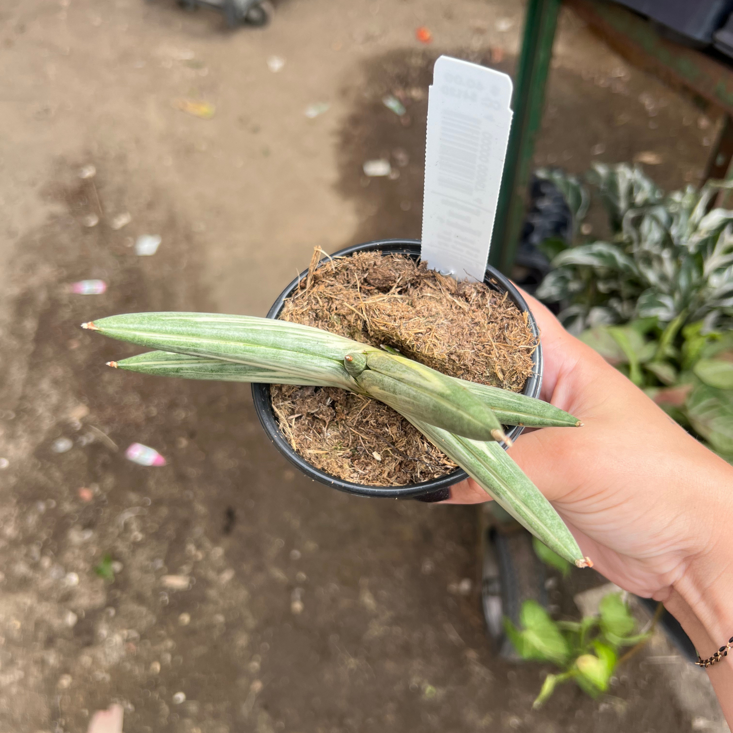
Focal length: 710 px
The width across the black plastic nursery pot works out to 4.0 inches.
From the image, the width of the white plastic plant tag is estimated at 1.1 inches.
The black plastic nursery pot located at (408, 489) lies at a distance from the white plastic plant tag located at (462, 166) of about 4.7 inches.
